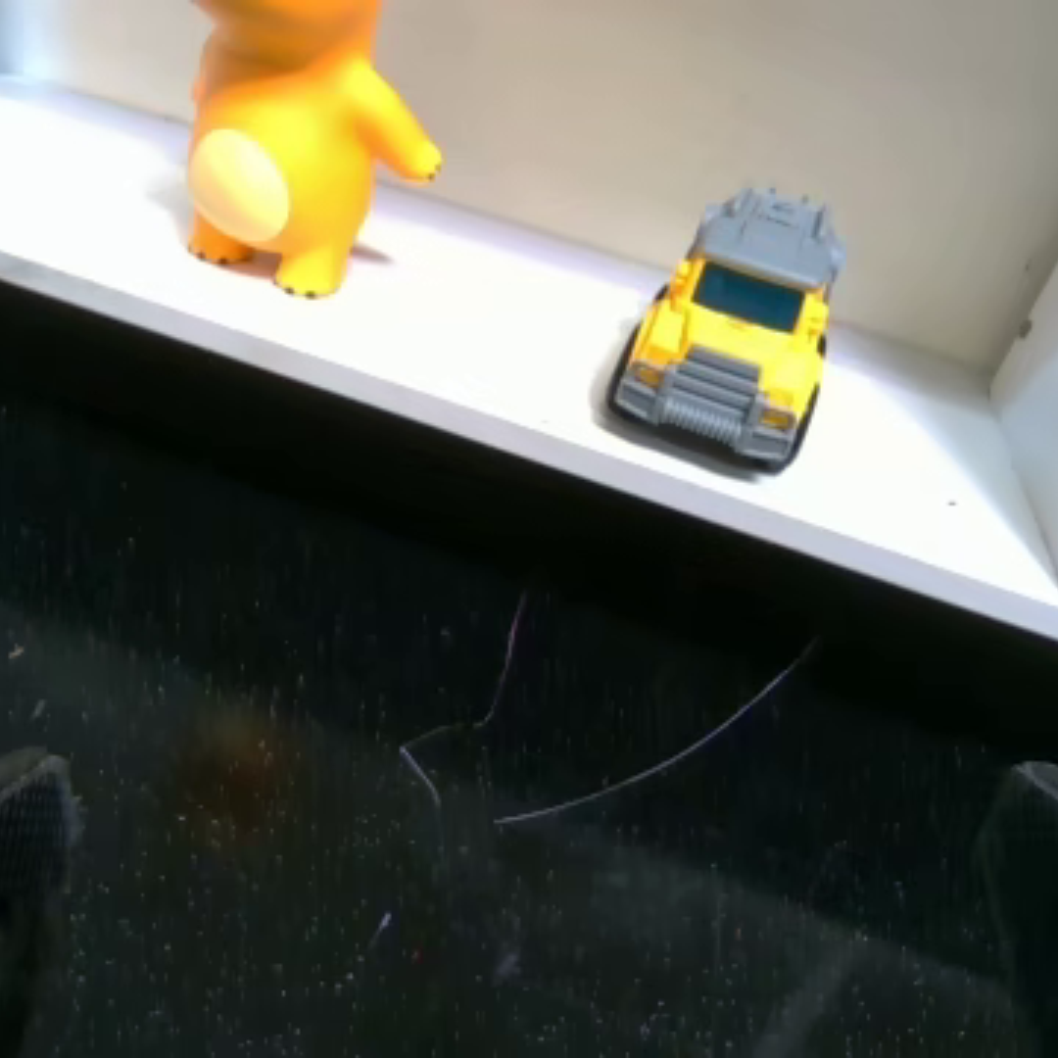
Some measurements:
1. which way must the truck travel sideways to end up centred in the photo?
Left
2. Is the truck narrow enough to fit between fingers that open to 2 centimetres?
No
